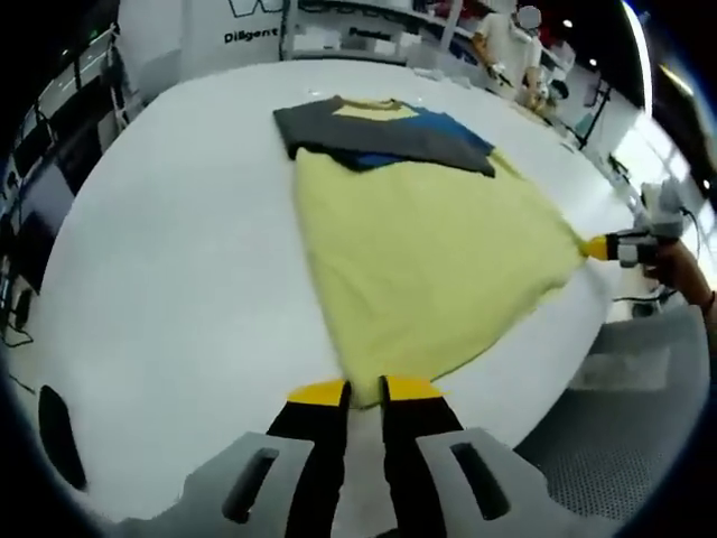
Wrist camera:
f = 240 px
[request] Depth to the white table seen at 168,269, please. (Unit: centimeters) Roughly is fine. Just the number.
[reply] 14
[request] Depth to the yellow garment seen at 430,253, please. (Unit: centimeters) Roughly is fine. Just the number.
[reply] 18
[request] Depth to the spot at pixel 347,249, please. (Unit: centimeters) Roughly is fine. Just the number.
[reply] 17
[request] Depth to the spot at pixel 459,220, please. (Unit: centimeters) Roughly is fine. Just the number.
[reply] 21
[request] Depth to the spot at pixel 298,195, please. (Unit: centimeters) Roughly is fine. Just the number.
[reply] 19
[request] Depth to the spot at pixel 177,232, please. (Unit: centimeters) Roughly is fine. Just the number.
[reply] 16
